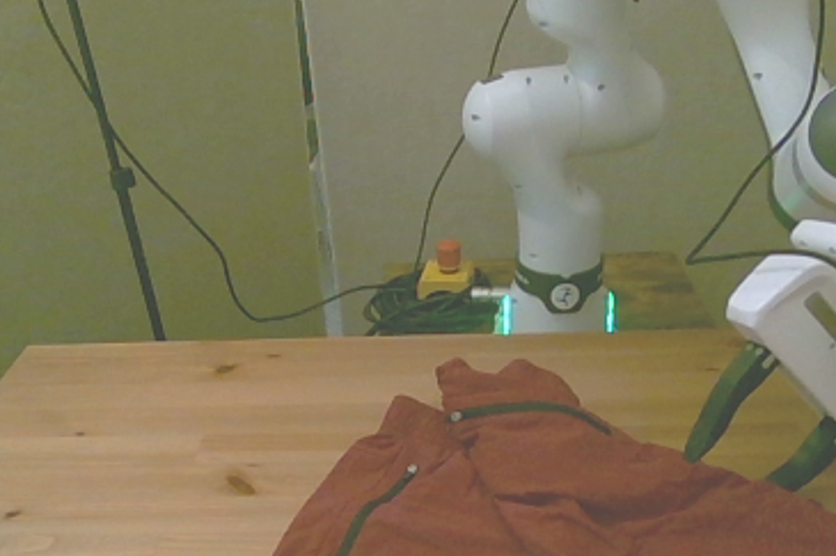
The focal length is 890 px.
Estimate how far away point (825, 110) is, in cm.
66.8
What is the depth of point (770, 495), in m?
0.717
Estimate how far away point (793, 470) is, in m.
0.714
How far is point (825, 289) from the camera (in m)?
0.652
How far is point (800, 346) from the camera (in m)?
0.662
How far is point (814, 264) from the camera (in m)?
0.635
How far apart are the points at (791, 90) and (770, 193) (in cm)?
8.9
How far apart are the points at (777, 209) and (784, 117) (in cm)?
7.9
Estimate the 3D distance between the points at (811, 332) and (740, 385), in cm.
6.4
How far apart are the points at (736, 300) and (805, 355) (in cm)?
6.7
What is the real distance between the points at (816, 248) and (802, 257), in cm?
1.8
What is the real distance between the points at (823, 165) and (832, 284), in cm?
9.5
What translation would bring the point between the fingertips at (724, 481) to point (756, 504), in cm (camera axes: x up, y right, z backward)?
-2.0, 3.1, -1.6
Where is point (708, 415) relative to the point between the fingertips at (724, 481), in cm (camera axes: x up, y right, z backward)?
5.3, -1.9, 2.2
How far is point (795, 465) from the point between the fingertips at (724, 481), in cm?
6.2
